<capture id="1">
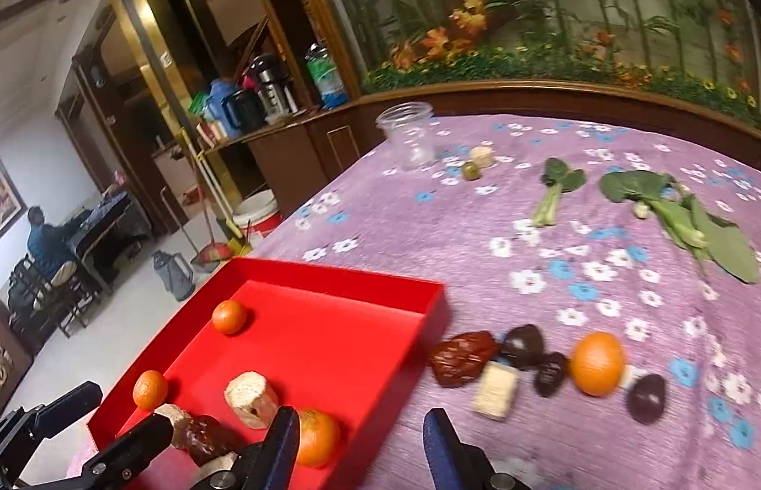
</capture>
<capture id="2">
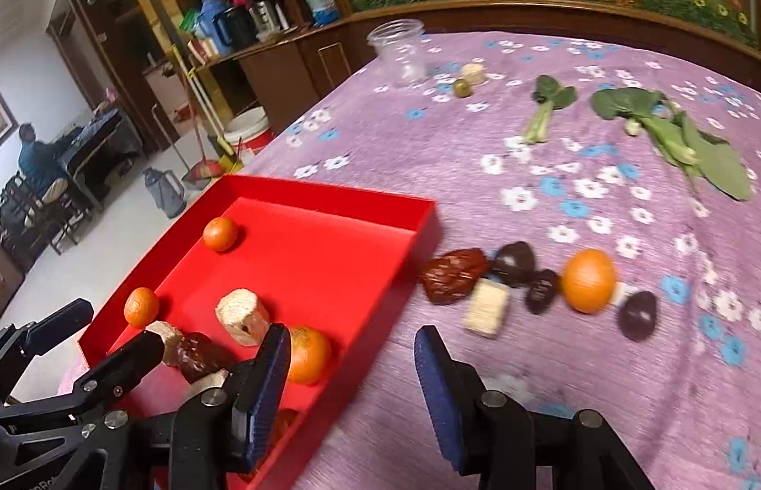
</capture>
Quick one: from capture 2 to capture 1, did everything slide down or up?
down
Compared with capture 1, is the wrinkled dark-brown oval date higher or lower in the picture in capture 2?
higher
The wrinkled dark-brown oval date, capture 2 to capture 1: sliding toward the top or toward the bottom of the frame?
toward the bottom
